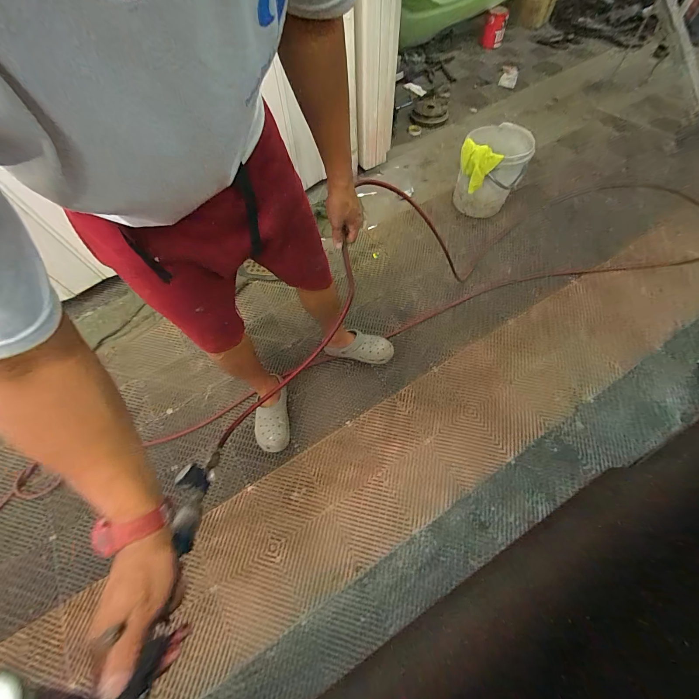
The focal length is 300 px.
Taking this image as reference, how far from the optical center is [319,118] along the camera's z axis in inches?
18.47

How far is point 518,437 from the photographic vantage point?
1.058 meters

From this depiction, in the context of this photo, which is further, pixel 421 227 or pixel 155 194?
pixel 421 227

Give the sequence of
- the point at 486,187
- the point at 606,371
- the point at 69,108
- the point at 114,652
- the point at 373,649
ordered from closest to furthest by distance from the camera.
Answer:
the point at 69,108 → the point at 114,652 → the point at 373,649 → the point at 606,371 → the point at 486,187

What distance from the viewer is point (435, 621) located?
824 mm

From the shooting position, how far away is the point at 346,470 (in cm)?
104.1

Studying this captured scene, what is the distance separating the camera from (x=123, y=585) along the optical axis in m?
0.310

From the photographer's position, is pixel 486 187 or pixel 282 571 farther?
pixel 486 187

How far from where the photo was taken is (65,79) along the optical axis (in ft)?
0.586

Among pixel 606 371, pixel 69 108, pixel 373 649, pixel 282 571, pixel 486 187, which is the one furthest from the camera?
pixel 486 187

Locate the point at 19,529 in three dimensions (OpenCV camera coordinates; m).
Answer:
(-1.064, 0.579, 0.963)

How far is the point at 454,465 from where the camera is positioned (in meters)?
1.024

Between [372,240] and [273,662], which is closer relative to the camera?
[273,662]

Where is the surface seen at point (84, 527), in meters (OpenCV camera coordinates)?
(-0.871, 0.586, 0.985)

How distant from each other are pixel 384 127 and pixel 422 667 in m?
2.124

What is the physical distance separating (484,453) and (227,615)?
928 mm

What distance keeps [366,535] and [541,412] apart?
0.756 m

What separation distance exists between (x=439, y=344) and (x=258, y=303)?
82.3cm

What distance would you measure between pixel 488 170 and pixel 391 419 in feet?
3.668

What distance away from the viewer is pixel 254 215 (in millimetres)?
578

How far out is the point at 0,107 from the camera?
16.7 centimetres

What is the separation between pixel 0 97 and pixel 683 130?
2496mm

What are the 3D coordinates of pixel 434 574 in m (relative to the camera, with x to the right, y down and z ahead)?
(0.249, 0.659, 0.876)
